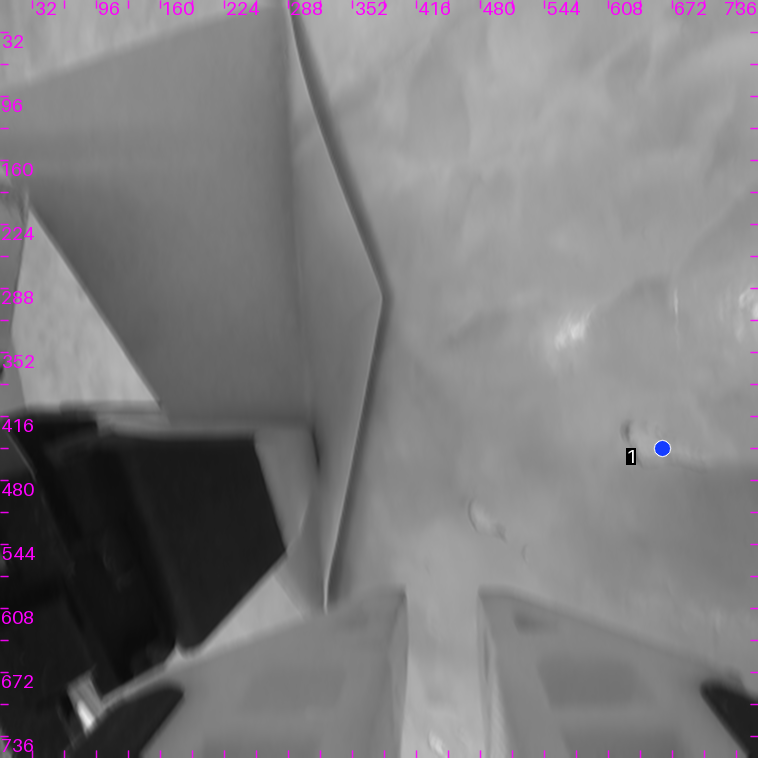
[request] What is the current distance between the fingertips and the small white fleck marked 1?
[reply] Measured from the fingertips, the small white fleck marked 1 is 5.2 cm away.
